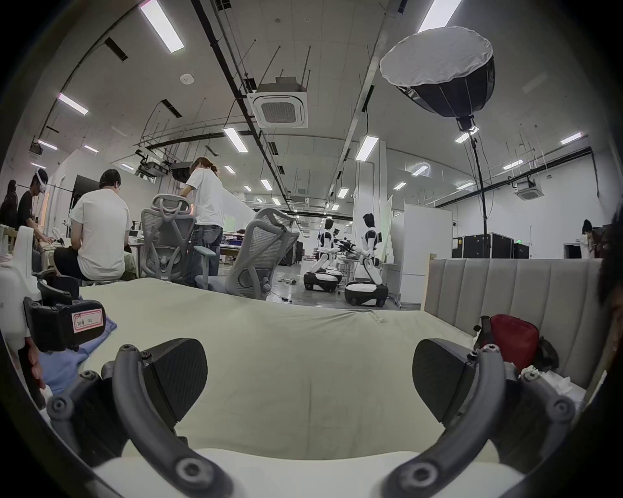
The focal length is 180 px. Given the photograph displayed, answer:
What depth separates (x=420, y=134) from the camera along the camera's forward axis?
460.9 cm

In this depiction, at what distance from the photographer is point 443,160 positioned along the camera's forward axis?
562.7 cm

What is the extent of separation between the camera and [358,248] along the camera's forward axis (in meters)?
2.80

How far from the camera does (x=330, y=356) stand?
506 mm

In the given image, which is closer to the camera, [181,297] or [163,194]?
[181,297]

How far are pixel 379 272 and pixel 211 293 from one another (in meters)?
2.88

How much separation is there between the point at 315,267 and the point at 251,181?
19.151ft

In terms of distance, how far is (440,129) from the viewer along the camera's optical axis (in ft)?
13.19

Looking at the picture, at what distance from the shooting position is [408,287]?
2813mm

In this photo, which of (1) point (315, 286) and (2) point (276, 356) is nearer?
(2) point (276, 356)

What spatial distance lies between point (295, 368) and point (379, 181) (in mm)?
6388

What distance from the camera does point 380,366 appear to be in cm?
44.5

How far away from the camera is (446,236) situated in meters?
2.68

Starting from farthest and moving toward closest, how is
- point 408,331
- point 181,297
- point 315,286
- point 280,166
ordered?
point 280,166
point 315,286
point 181,297
point 408,331

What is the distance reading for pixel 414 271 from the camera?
279.6cm

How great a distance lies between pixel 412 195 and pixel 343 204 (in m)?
3.07

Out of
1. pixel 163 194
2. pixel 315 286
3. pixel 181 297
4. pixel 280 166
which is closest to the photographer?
pixel 181 297

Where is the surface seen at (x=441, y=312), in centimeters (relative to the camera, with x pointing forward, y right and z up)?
(82.0, 71.8, -35.2)

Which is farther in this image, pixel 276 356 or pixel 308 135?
pixel 308 135

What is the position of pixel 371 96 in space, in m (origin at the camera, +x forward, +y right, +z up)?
(3.589, 1.567, 4.020)

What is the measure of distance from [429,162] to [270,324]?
8201 mm

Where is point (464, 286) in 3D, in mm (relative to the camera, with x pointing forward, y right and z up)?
(674, 731, -180)

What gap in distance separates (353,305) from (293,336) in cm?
238.2
